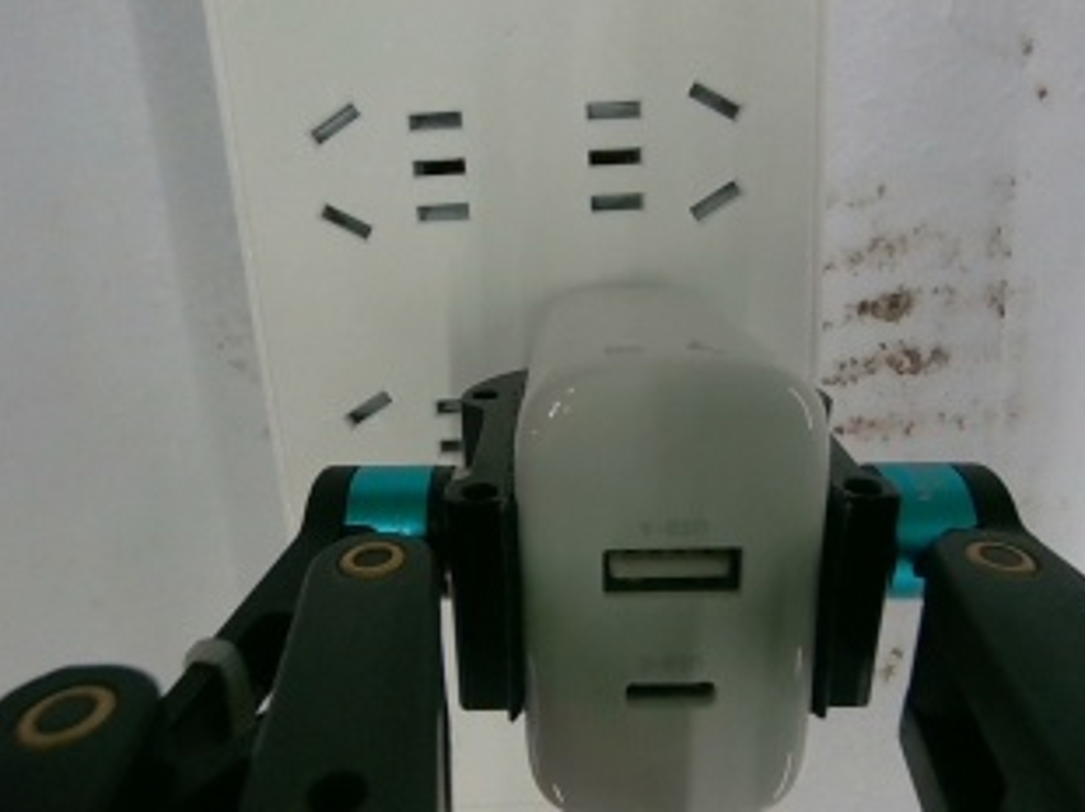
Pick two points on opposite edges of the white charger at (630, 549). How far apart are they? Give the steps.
Actual size ≈ 3.0 cm
Edge pixels: (523, 549), (820, 549)
Size in pixels = 820 - 523 = 297 px
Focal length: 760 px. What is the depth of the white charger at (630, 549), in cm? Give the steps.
Depth = focal length × actual size / size in pixels = 760 × 3.0 / 297 = 7.7 cm
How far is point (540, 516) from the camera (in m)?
0.074
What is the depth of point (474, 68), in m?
0.104
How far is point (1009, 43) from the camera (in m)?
0.129
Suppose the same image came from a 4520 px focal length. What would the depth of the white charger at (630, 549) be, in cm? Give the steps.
Depth = focal length × actual size / size in pixels = 4520 × 3.0 / 297 = 45.7 cm
